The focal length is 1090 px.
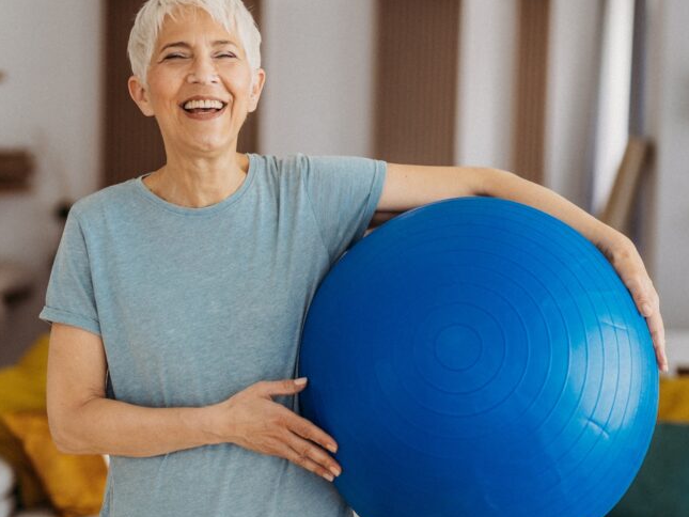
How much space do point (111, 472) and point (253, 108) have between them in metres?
0.53

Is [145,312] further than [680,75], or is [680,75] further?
[680,75]

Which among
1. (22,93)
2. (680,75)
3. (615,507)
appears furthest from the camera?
(22,93)

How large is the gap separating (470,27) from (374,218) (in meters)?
5.22

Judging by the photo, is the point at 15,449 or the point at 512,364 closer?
the point at 512,364

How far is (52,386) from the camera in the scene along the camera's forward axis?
142 cm

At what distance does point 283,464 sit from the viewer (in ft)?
4.67

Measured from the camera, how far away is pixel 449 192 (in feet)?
5.07

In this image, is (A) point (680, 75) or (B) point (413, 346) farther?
(A) point (680, 75)

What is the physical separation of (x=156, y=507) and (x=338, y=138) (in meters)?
5.30

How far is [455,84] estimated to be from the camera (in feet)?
21.5

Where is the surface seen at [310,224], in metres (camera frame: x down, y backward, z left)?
(-0.04, -1.44, 0.04)

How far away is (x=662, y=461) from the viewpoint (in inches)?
119

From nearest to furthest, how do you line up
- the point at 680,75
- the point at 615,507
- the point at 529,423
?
1. the point at 529,423
2. the point at 615,507
3. the point at 680,75

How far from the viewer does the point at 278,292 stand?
4.61ft

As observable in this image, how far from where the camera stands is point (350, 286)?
1.36m

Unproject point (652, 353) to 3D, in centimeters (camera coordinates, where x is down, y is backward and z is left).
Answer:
(12, -138, -39)

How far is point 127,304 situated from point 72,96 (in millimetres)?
5281

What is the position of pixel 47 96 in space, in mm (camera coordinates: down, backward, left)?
(-935, -6391, 1715)

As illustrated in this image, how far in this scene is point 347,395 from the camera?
1330mm

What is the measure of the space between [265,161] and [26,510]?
205 centimetres

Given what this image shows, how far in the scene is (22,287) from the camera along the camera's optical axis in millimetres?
5995

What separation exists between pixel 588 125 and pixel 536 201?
527cm
